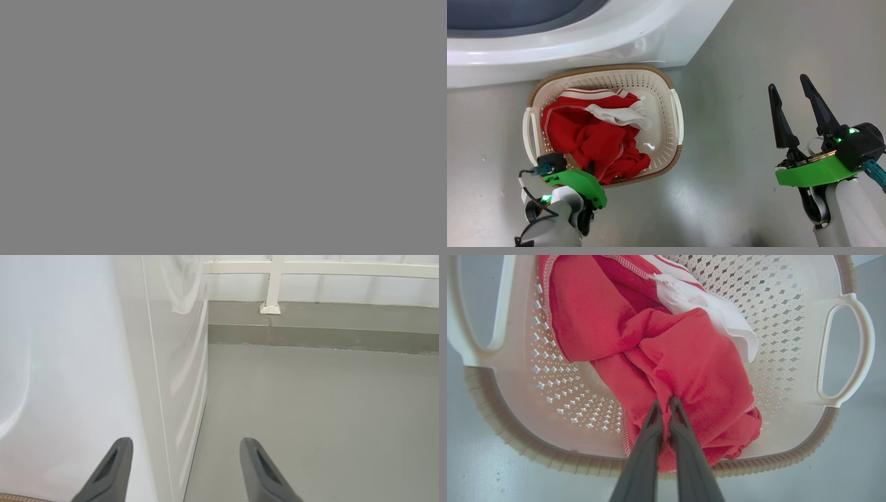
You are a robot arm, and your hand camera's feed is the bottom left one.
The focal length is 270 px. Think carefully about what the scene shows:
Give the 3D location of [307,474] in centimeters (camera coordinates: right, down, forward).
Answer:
(18.0, 19.8, 56.5)

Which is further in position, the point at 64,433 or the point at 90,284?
the point at 64,433

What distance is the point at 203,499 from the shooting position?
0.494 meters

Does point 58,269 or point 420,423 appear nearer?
point 58,269

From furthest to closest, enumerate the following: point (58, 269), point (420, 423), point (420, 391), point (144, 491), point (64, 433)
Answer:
1. point (420, 391)
2. point (420, 423)
3. point (144, 491)
4. point (64, 433)
5. point (58, 269)

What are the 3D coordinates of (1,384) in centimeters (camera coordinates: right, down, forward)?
(-21.8, 0.3, 24.4)

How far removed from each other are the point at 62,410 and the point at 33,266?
0.121 meters

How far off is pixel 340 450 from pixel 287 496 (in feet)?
2.025

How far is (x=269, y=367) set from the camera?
0.929 metres

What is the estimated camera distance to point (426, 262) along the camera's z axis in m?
1.145

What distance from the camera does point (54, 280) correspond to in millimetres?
171

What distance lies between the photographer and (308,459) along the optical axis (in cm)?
60.0

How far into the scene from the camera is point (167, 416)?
31.4cm

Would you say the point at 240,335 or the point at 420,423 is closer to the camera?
the point at 420,423

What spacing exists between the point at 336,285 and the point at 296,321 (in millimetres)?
303

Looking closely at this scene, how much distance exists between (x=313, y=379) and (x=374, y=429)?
9.25 inches

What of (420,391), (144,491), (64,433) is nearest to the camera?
(64,433)

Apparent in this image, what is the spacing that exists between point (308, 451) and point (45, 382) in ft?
1.828

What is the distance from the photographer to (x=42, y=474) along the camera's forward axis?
0.291 meters

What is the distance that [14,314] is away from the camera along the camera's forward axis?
0.667 ft

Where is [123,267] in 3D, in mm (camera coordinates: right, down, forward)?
(-63, -72, 182)

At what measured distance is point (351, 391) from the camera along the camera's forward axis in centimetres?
82.6

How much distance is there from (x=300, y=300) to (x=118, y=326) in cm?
117.5
